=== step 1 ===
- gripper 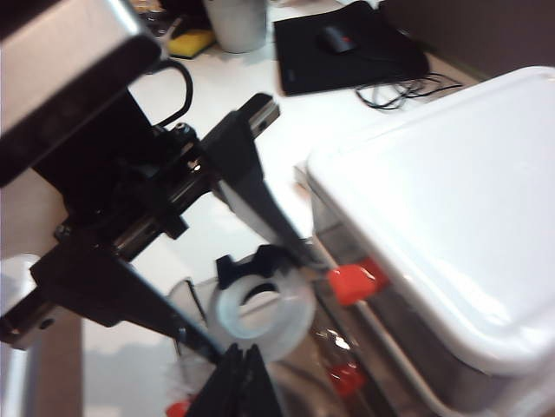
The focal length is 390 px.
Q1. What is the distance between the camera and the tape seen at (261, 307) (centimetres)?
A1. Approximately 17.5 cm

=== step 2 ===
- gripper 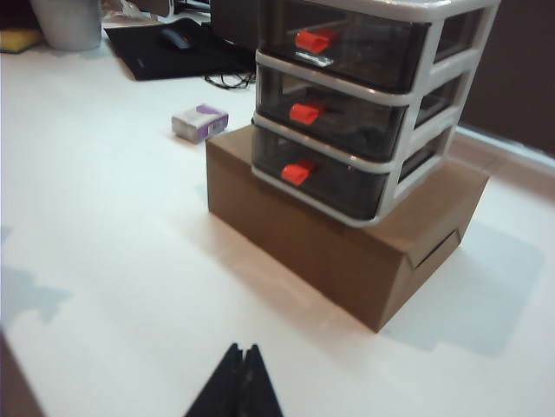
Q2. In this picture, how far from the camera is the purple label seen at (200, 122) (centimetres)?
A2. Approximately 58.9 cm

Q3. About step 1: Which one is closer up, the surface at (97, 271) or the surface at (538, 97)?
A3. The surface at (97, 271)

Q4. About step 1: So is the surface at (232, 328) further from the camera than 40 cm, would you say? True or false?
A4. False

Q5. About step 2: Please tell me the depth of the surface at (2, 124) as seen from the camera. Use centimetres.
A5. Approximately 59.1 cm

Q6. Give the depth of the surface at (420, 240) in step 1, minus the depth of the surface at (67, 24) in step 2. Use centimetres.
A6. -70.1 cm

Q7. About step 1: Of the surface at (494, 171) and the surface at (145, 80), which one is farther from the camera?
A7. The surface at (145, 80)

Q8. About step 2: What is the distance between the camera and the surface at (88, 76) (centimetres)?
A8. Approximately 77.6 cm

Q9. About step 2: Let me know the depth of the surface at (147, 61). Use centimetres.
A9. Approximately 81.4 cm

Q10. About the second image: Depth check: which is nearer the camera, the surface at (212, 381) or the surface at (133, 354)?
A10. The surface at (212, 381)

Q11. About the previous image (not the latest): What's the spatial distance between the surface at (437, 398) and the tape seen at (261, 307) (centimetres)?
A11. Approximately 8.1 cm

